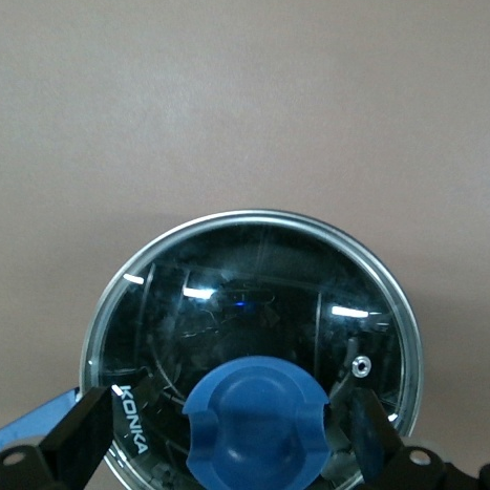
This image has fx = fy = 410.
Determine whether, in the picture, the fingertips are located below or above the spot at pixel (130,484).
above

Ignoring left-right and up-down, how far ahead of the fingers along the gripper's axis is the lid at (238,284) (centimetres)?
3.6

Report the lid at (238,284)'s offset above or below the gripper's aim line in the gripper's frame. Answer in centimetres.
3.9 up

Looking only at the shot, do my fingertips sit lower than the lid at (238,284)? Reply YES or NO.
YES

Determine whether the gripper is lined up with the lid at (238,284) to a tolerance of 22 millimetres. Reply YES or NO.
NO

